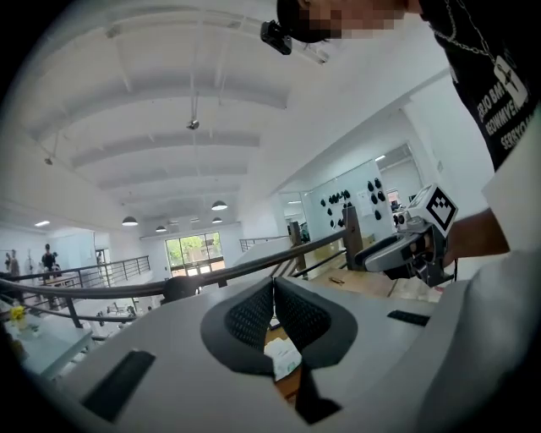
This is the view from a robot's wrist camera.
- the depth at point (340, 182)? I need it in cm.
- Looks like 340 cm.
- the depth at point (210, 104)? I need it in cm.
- Looks like 184 cm.
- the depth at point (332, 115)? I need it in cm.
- Looks like 136 cm.
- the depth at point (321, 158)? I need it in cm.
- Looks like 192 cm.
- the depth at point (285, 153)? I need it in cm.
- Looks like 243 cm.
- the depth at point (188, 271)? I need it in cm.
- Looks like 568 cm.
